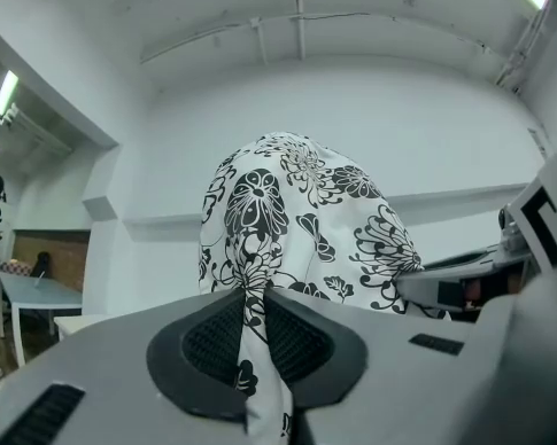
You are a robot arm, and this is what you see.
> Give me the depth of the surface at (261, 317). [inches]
~4.0 in
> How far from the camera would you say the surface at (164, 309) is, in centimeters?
~7.4 cm
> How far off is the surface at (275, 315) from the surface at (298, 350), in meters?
~0.022 m
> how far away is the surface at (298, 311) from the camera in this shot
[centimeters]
~7.9 cm
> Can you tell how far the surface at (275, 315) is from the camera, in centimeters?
~9.1 cm
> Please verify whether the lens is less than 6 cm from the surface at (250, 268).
no
